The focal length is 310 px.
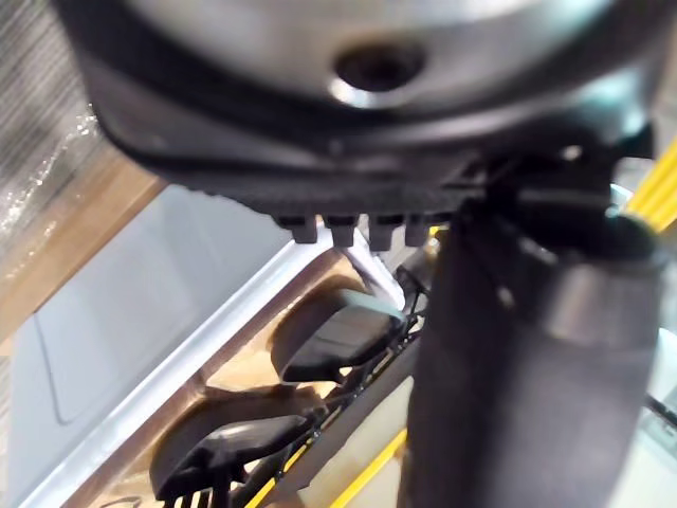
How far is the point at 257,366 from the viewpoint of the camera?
0.431 meters

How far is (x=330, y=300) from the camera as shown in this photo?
1.262 feet

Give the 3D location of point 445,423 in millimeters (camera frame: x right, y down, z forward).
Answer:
(17, 28, 58)

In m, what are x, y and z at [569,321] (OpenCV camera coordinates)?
(0.029, 0.007, 0.042)

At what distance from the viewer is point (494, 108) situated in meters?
0.043

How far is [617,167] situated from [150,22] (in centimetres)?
6.7

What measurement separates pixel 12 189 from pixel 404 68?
96.4 centimetres

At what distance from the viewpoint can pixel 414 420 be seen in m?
0.068

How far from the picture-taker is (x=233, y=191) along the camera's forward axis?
0.198 ft

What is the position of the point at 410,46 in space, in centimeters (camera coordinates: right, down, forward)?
(0.7, -2.8, 3.9)

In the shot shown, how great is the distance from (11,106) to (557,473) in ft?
3.102

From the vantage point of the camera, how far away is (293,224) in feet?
0.354

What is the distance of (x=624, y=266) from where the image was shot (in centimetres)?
4.0

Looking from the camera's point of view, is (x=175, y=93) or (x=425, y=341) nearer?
(x=175, y=93)

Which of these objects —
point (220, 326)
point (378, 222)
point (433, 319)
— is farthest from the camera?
point (220, 326)

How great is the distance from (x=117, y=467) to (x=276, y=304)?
0.330 metres

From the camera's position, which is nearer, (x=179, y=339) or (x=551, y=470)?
(x=551, y=470)

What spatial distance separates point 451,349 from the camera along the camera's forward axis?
2.25 inches

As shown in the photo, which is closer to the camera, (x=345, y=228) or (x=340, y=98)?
(x=340, y=98)

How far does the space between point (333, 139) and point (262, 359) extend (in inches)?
16.58

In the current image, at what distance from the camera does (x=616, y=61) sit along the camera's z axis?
0.125ft

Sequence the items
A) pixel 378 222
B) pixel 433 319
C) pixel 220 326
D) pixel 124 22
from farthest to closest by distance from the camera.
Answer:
1. pixel 220 326
2. pixel 378 222
3. pixel 433 319
4. pixel 124 22

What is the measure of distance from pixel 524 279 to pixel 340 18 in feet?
0.134
